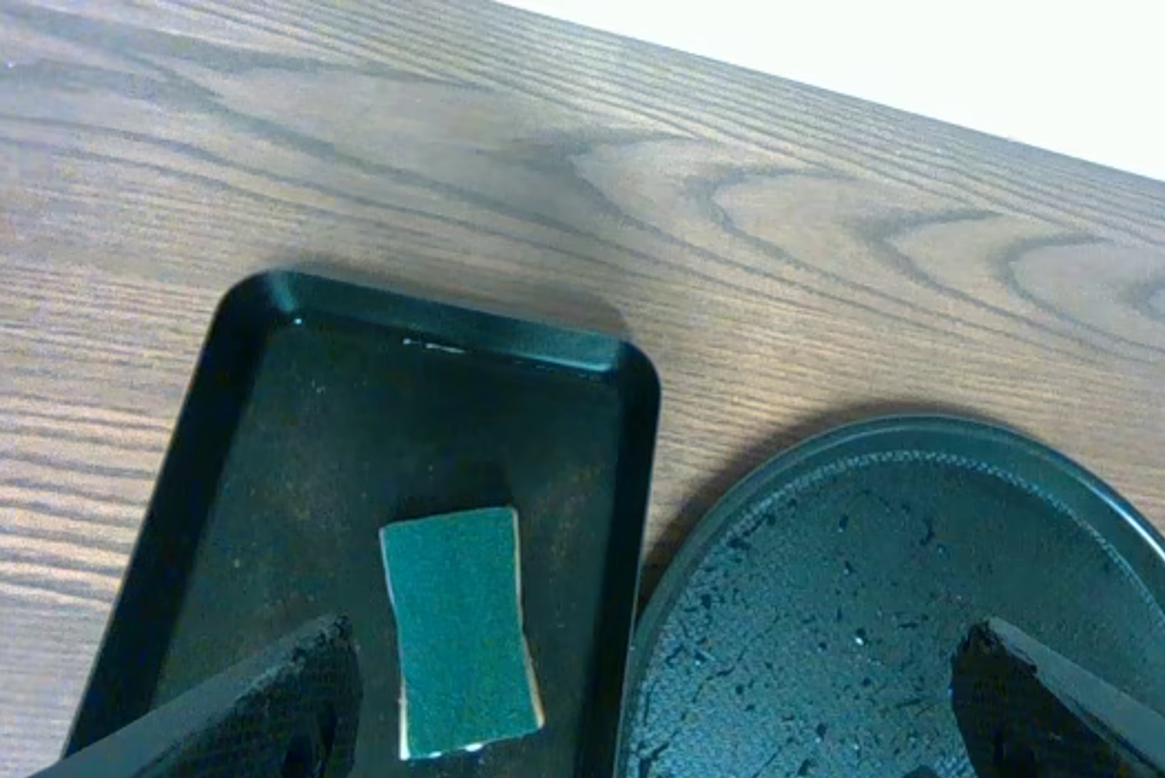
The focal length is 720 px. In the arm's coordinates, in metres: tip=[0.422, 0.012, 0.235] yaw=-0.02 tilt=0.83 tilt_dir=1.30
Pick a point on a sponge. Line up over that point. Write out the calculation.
Sponge: pixel (459, 628)
Spot straight below the gripper: (511, 653)
Error right in the image ≈ -0.021 m
Error up in the image ≈ 0.010 m
Image right, in the arm's axes = (cos(yaw), sin(yaw)) = (cos(-0.02), sin(-0.02)) = (1.000, -0.020)
Image up, in the arm's axes = (-sin(yaw), cos(yaw)) = (0.020, 1.000)
Move = error right × image right + error up × image up = -0.021 × (1.000, -0.020) + 0.010 × (0.020, 1.000) = (-0.021, 0.010) m
Goal = tip + move = (0.422, 0.012) + (-0.021, 0.010) = (0.401, 0.022) m
Length of the move = √((-0.021)² + 0.010²) = 0.023 m
Lined up before moving (within 0.02 m)? 0.023 ≥ 0.02, so no
